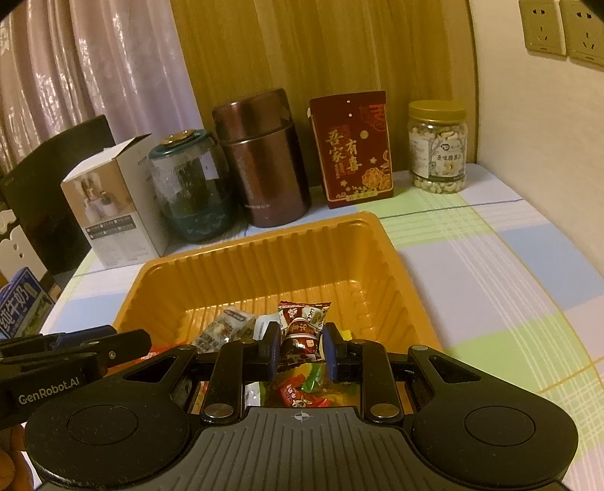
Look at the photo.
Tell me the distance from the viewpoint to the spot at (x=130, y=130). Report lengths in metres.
The z-distance from the camera to the spot at (x=130, y=130) is 1.127 m.
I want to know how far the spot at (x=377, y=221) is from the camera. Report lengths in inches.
Relative to the camera, the spot at (x=377, y=221) sits at a depth of 10.4 in.
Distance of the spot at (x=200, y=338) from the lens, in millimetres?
Seen from the camera, the spot at (x=200, y=338) lies at a depth of 253 mm.
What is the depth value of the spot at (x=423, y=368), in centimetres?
Relative to the camera, the spot at (x=423, y=368) sits at a depth of 7.3 cm.
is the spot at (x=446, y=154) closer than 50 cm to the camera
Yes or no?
Yes.
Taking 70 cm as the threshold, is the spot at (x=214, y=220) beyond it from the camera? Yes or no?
No.
